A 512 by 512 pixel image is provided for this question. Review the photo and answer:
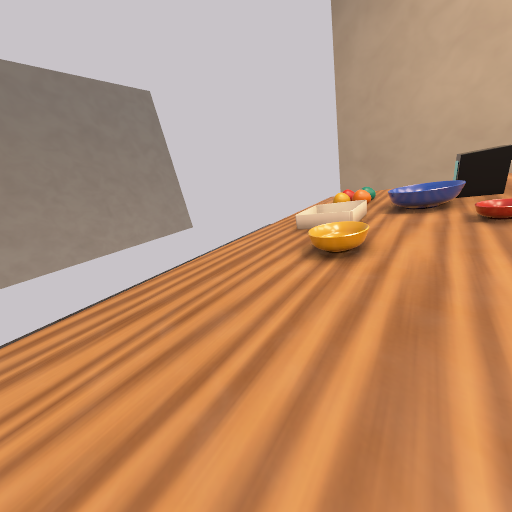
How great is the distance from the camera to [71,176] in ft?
15.607

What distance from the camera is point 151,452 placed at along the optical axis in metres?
0.134

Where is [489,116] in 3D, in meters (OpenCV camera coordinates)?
(2.639, -1.577, 2.132)

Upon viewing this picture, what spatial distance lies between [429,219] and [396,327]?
0.440m

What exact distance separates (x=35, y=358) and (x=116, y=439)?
0.234 metres

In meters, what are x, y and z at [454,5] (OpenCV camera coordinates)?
(2.114, -2.668, 2.009)

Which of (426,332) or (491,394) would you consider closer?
(491,394)

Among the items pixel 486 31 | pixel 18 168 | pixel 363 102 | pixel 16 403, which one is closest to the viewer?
pixel 16 403

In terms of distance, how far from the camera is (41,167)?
437.8 centimetres

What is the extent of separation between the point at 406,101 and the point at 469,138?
881mm

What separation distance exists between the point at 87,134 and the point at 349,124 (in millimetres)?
6285

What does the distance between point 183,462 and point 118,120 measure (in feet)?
25.170

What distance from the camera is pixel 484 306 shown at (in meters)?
0.193

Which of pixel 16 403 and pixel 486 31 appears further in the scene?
pixel 486 31

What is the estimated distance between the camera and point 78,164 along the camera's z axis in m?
4.837

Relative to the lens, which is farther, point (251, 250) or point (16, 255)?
point (16, 255)

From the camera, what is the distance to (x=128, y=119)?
5565mm

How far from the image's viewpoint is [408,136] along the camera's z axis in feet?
8.509

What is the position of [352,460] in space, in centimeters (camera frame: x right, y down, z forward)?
(5.7, 12.0, 11.0)

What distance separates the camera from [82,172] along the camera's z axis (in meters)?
4.903

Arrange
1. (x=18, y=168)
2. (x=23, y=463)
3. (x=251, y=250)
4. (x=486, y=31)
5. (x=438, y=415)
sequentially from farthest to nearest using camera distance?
1. (x=18, y=168)
2. (x=486, y=31)
3. (x=251, y=250)
4. (x=23, y=463)
5. (x=438, y=415)

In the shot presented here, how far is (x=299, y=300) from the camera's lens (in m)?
0.267

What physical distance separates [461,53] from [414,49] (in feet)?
1.577
